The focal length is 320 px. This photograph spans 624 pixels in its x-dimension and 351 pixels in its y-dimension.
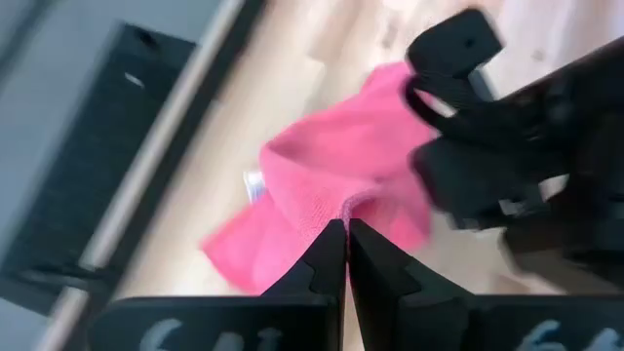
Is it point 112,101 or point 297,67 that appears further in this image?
point 112,101

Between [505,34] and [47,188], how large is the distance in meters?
0.807

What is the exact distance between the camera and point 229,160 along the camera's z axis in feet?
1.068

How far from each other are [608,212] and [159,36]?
0.779 meters

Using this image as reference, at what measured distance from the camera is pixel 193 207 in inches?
12.48

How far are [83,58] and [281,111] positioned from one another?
1435 mm

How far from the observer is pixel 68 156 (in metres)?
0.628

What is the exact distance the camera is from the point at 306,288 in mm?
61

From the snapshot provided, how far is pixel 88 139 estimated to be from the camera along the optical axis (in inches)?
24.93

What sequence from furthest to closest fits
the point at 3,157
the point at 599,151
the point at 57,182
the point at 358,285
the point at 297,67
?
the point at 3,157, the point at 57,182, the point at 297,67, the point at 599,151, the point at 358,285

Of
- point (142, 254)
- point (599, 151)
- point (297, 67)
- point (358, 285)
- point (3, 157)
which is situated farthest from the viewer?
point (3, 157)

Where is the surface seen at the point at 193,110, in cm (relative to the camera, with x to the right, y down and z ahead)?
(-12.5, -7.0, 32.5)

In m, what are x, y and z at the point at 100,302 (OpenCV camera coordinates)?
(-0.198, 0.115, 0.289)

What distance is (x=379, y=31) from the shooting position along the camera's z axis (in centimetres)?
34.8

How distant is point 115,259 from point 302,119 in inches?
8.82

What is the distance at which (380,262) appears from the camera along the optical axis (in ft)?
0.236

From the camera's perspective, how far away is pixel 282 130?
12.98 inches

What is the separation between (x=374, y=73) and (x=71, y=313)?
1.212 feet

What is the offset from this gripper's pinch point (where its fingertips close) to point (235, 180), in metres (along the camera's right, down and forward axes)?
(-0.091, -0.017, 0.211)

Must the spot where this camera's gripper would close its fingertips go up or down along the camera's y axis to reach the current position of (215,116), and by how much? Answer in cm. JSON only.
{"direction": "up", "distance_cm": 8.5}

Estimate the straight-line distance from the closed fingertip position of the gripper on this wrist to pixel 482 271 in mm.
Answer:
242

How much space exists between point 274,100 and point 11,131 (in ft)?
4.979

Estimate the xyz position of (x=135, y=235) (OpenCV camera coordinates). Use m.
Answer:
(-0.174, 0.055, 0.302)

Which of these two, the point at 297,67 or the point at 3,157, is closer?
the point at 297,67

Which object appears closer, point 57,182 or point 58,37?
point 57,182

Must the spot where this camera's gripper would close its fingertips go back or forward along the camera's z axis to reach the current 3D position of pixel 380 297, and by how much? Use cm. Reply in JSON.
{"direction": "back", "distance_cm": 4.3}

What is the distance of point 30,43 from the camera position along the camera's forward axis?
1.350 m
